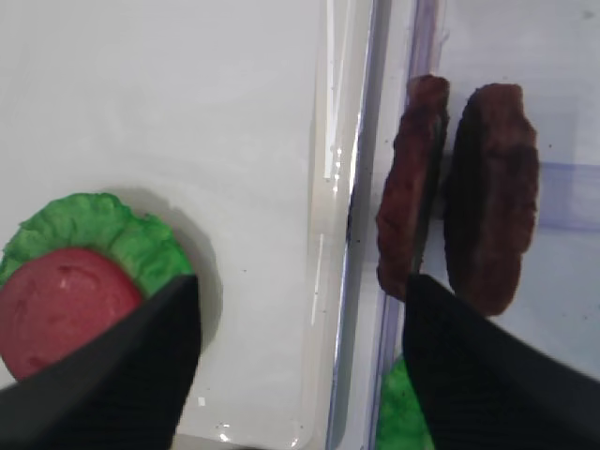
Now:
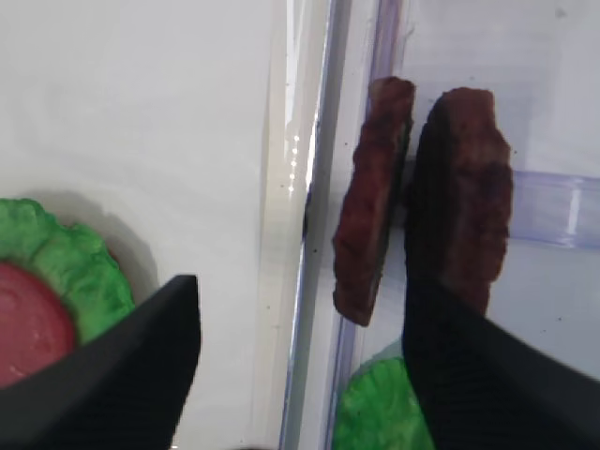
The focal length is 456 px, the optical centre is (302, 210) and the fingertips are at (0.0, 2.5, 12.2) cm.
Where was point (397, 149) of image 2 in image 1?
[433, 137]
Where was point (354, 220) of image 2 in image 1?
[394, 199]
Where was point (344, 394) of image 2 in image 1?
[388, 375]
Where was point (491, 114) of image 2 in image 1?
[519, 105]
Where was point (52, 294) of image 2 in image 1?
[127, 277]
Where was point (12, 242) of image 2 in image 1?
[93, 231]
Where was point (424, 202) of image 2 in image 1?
[460, 189]
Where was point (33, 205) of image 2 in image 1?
[111, 199]
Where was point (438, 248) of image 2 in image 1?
[472, 225]
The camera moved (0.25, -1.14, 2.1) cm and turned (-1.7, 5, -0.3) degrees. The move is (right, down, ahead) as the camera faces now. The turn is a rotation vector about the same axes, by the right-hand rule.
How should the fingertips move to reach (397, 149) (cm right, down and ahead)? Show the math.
Same point in image 1: (433, 137)
Lens distortion: small
With the camera's turn undone = (433, 137) rotated by (1.7, -5, 0.3) degrees = (392, 125)
Disparity in y = 125 - 149 = -24 px
Pixels from centre = 125 - 210 = -85 px
Depth = (focal length * move down - pixels from centre * move ahead) / disparity = (456 * (-1.14) - (-85) * 2.1) / (-24) = (-519.84 - (-178.5)) / (-24) = -341.34 / (-24) = 14.2 cm
Right of the camera = (x - centre x) * depth / focal length = (397 - 302) * 14.2 / 456 = 3.0 cm
Down from the camera = (y - centre y) * depth / focal length = (149 - 210) * 14.2 / 456 = -1.9 cm
From the fingertips = (right, down, depth) - fingertips = (3.0, -1.9, 14.2) - (0.0, 2.5, 12.2) = (3.0, -4.4, 2.0) cm
Between the fingers? no
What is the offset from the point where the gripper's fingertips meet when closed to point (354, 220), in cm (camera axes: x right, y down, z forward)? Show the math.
Same point in image 1: (394, 199)
Lens distortion: small
With the camera's turn undone = (394, 199) rotated by (1.7, -5, 0.3) degrees = (353, 186)
Disparity in y = 186 - 220 = -34 px
Pixels from centre = 186 - 210 = -24 px
Depth = (focal length * move down - pixels from centre * move ahead) / disparity = (456 * (-1.14) - (-24) * 2.1) / (-34) = (-519.84 - (-50.4)) / (-34) = -469.44 / (-34) = 13.8 cm
Right of the camera = (x - centre x) * depth / focal length = (354 - 302) * 13.8 / 456 = 1.6 cm
Down from the camera = (y - centre y) * depth / focal length = (220 - 210) * 13.8 / 456 = 0.3 cm
From the fingertips = (right, down, depth) - fingertips = (1.6, 0.3, 13.8) - (0.0, 2.5, 12.2) = (1.6, -2.2, 1.6) cm
Between the fingers? no
